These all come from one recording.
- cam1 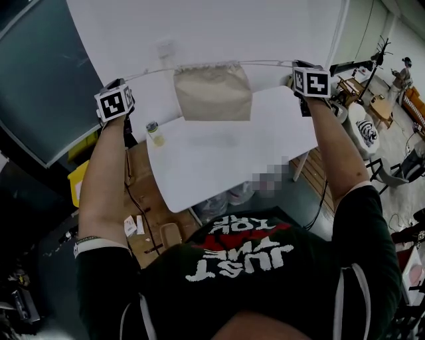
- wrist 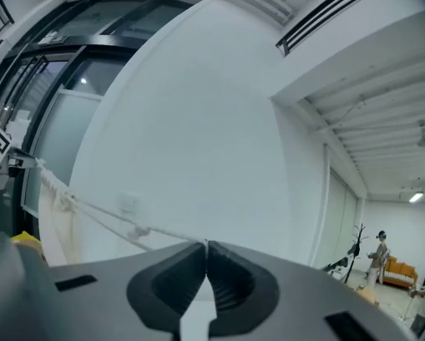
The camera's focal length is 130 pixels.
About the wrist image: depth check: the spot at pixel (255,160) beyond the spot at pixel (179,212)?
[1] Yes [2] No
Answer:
1
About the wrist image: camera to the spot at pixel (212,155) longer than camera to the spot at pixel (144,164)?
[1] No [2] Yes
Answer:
2
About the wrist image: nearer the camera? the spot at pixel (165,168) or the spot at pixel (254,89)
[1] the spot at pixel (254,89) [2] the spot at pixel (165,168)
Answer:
2
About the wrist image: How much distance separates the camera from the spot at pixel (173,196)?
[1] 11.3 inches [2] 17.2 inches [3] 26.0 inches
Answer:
3
